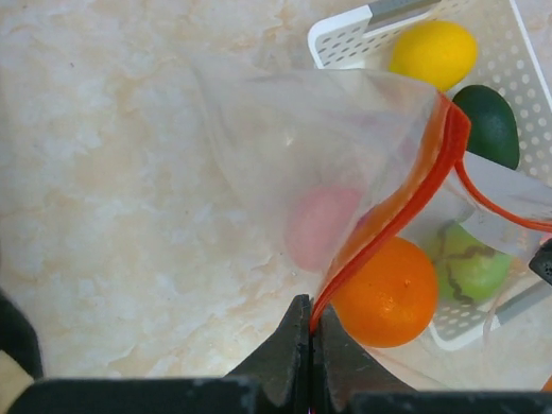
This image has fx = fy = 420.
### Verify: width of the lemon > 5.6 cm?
yes

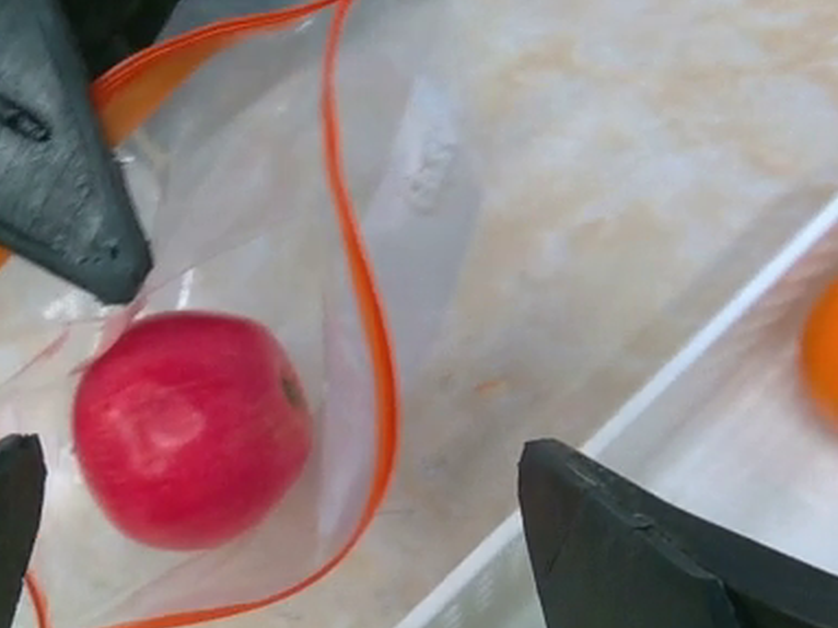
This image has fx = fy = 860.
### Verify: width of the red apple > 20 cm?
no

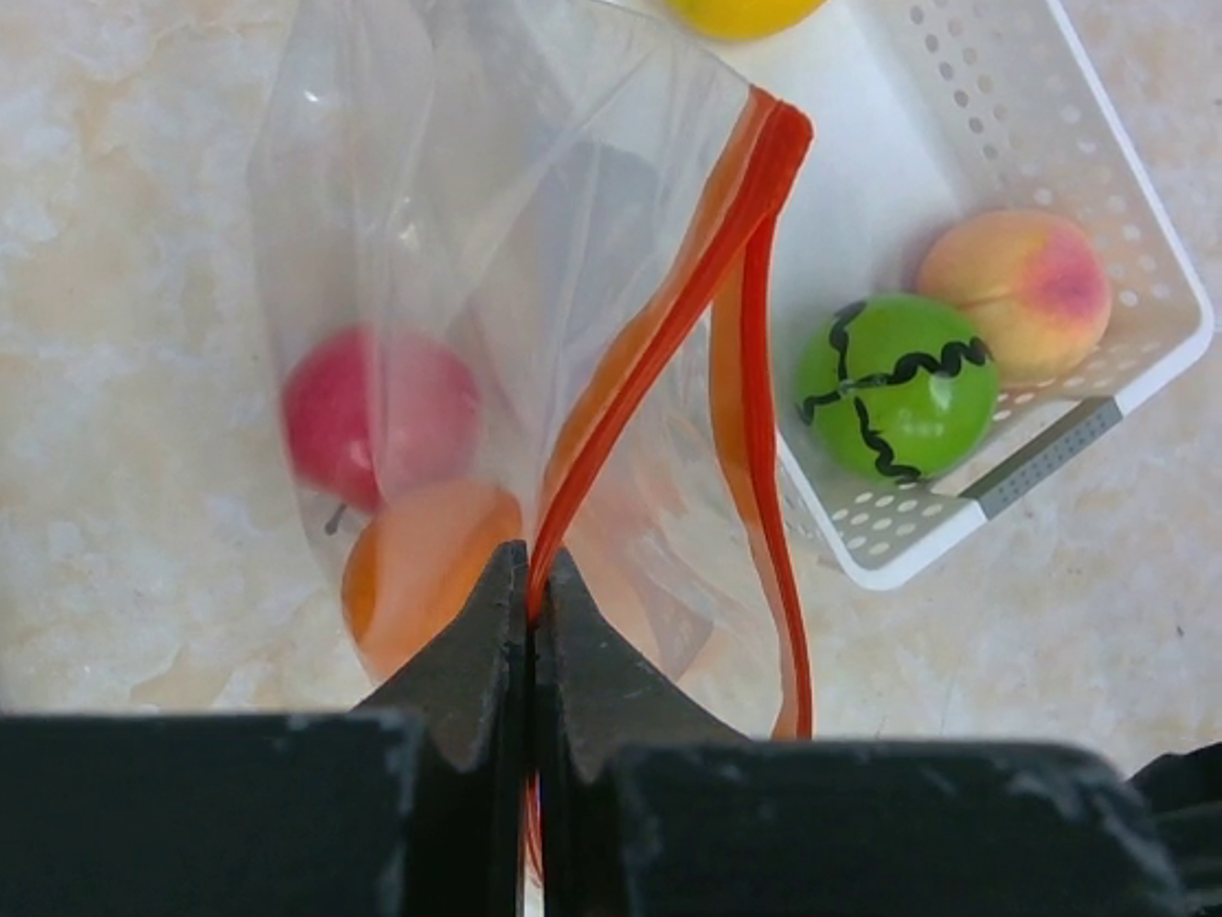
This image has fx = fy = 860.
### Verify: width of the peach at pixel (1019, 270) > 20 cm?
no

